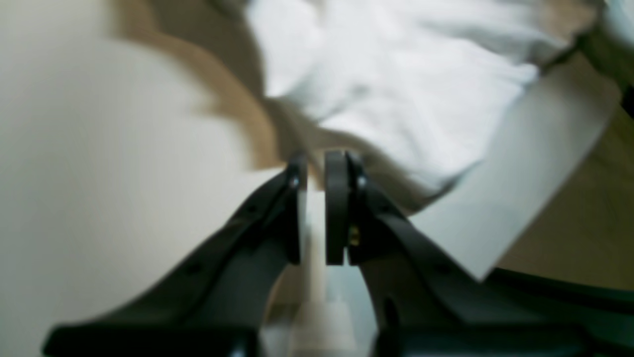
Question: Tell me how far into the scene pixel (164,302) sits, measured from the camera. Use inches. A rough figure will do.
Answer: 2 in

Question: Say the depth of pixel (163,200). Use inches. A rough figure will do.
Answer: 6 in

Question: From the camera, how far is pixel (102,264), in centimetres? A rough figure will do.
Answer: 15 cm

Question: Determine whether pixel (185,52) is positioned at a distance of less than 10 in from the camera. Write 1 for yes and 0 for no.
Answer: 1

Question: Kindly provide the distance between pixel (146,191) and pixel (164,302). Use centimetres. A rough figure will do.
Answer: 13 cm

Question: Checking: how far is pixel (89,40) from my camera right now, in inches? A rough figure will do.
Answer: 7 in

